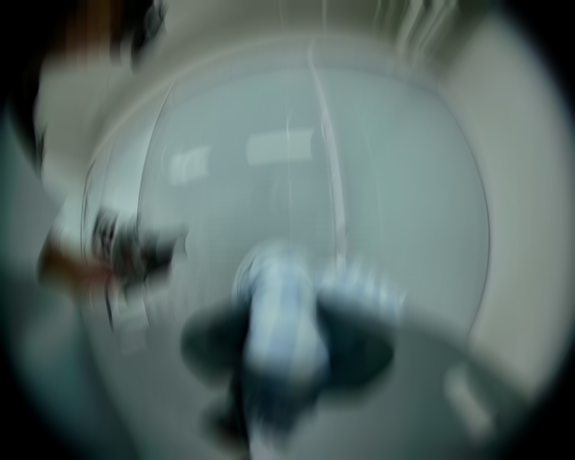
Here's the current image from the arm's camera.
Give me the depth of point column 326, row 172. I'd estimate 478 mm.
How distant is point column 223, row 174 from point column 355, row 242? ~589 mm
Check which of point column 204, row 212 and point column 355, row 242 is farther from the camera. Looks like point column 204, row 212.
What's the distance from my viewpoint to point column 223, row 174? 523 mm.
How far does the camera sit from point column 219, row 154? 528 mm from the camera.
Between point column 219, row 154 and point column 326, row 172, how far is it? They're about 472 mm apart.
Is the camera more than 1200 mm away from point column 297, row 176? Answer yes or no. No
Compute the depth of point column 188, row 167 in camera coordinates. About 545 mm.
